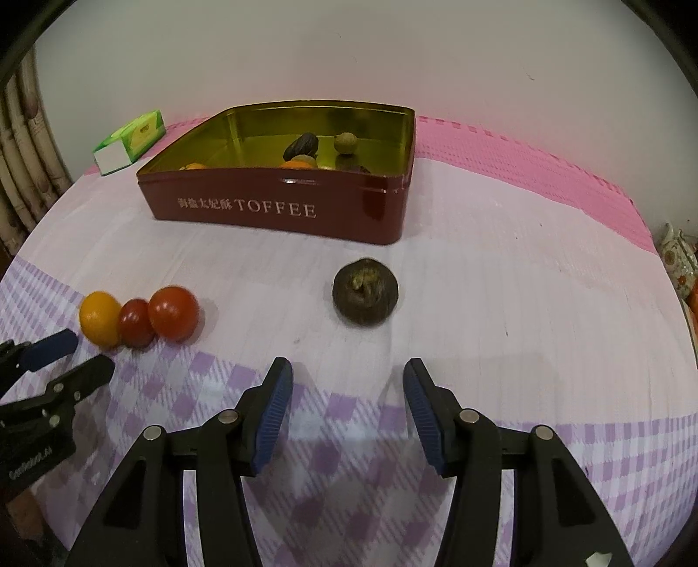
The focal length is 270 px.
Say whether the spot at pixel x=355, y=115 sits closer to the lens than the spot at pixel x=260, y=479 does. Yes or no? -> no
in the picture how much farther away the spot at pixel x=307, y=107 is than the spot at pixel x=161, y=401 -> 5.7 inches
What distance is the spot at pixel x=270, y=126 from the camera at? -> 11.0 inches
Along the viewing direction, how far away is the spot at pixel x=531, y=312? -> 5.6 inches
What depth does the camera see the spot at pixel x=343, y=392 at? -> 4.7 inches
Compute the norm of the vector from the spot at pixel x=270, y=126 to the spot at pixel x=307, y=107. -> 2.2 inches
